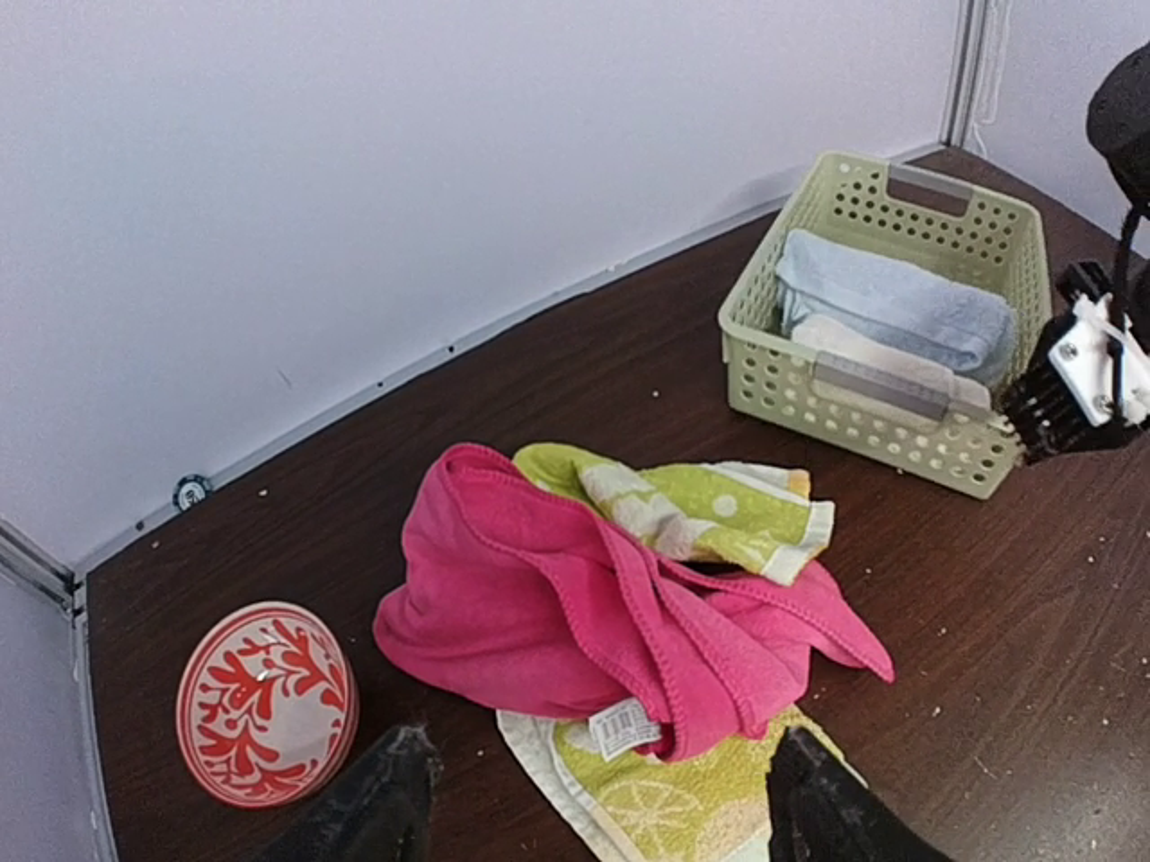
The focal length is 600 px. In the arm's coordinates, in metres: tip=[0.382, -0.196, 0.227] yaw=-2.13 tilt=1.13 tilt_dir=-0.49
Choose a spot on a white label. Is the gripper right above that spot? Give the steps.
White label: at (620, 728)
Spot straight below the gripper: (655, 833)
Gap right in the image ≈ -0.013 m
Gap up in the image ≈ 0.047 m
Image right, in the arm's axes = (cos(yaw), sin(yaw)) = (cos(-2.13), sin(-2.13)) = (-0.531, -0.848)
Image up, in the arm's axes = (-sin(yaw), cos(yaw)) = (0.848, -0.531)
Move = gap right · image right + gap up · image up = -0.013 · (-0.531, -0.848) + 0.047 · (0.848, -0.531) = (0.047, -0.014) m
Target = tip + move = (0.382, -0.196) + (0.047, -0.014) = (0.429, -0.210) m
Length of the move = √(0.047² + (-0.014)²) = 0.049 m
Lined up (within 0.02 m)? 0.049 ≥ 0.02, so no
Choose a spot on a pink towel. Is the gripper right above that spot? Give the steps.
Pink towel: at (532, 609)
Spot straight below the gripper: (655, 833)
Gap right in the image ≈ -0.050 m
Gap up in the image ≈ 0.099 m
Image right, in the arm's axes = (cos(yaw), sin(yaw)) = (cos(-2.13), sin(-2.13)) = (-0.531, -0.848)
Image up, in the arm's axes = (-sin(yaw), cos(yaw)) = (0.848, -0.531)
Move = gap right · image right + gap up · image up = -0.050 · (-0.531, -0.848) + 0.099 · (0.848, -0.531) = (0.111, -0.010) m
Target = tip + move = (0.382, -0.196) + (0.111, -0.010) = (0.493, -0.206) m
Length of the move = √(0.111² + (-0.010)²) = 0.111 m
Lined up (within 0.02 m)? 0.111 ≥ 0.02, so no
